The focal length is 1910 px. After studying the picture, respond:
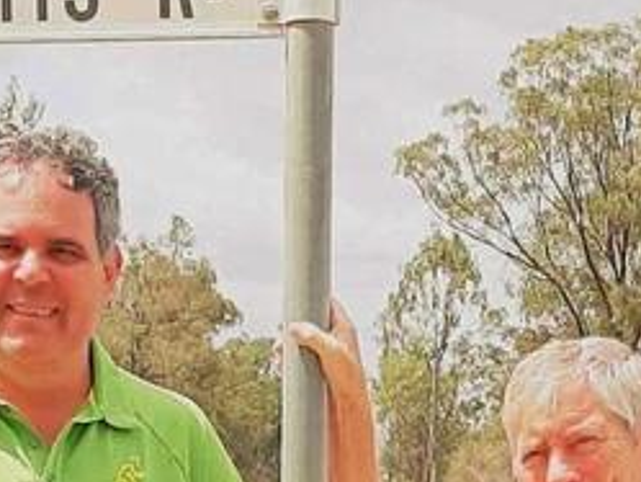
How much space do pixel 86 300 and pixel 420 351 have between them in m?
34.8

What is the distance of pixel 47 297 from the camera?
245 centimetres

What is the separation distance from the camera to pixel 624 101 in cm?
2988

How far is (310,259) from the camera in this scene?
2684 mm

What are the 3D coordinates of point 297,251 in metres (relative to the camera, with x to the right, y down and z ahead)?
(-0.03, 0.01, 2.69)

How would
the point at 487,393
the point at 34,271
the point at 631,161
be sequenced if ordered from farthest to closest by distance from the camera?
the point at 487,393 > the point at 631,161 > the point at 34,271

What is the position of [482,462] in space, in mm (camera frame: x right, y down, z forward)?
(3356, 4577, 39724)

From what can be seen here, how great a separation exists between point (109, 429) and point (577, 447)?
2.02 feet

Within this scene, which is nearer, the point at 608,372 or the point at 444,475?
the point at 608,372

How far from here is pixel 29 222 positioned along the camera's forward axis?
245 centimetres

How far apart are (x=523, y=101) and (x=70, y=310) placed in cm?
2847

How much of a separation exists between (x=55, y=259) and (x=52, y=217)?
0.05 metres

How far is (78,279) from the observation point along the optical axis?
2466 millimetres

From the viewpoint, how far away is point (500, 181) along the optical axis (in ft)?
100

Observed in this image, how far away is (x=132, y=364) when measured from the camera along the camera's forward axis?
41893mm

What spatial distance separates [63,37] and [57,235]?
477mm

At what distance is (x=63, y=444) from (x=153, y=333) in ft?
138

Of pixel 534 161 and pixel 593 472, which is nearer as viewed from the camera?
pixel 593 472

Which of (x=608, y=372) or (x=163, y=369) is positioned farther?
(x=163, y=369)

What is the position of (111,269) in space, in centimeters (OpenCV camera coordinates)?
(-28, 4, 256)

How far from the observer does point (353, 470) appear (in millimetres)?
2765

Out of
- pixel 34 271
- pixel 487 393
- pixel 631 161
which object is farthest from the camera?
pixel 487 393

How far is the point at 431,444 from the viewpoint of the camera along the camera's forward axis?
3733 centimetres
